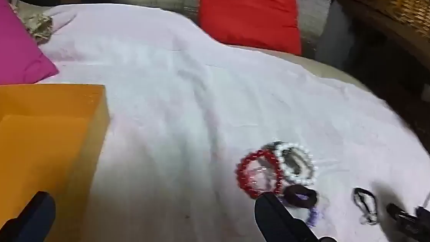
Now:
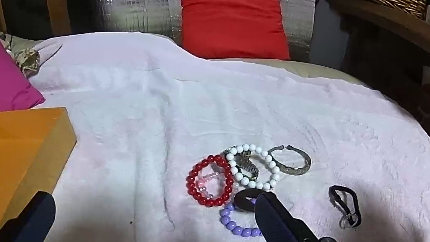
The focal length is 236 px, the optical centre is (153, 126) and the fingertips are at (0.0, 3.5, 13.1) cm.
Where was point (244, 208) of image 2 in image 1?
[293, 204]
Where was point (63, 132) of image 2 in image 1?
[103, 113]
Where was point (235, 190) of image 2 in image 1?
[283, 185]
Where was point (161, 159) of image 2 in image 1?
[206, 148]
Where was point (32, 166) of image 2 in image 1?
[81, 150]
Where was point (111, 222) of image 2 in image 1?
[166, 216]
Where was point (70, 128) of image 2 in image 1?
[106, 108]
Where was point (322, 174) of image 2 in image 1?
[347, 175]
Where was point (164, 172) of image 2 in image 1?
[211, 162]
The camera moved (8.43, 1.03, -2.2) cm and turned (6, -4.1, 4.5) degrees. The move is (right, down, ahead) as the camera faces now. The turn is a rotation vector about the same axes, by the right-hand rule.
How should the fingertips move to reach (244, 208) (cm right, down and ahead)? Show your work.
Same point in image 1: (293, 204)
Lens distortion: too large to triangulate
Depth by eye ≈ 22.7 cm
Right of the camera ≈ 9.7 cm
Down from the camera ≈ 8.8 cm
From the fingertips = (right, down, depth) - fingertips = (9.7, 8.8, 22.7) - (0.0, 3.5, 13.1) = (9.7, 5.3, 9.6) cm
Between the fingers? no
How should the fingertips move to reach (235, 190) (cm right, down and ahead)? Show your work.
Same point in image 1: (283, 185)
Lens distortion: too large to triangulate
Depth by eye ≈ 25.5 cm
Right of the camera ≈ 9.5 cm
Down from the camera ≈ 7.4 cm
From the fingertips = (right, down, depth) - fingertips = (9.5, 7.4, 25.5) - (0.0, 3.5, 13.1) = (9.5, 3.9, 12.4) cm
Between the fingers? no
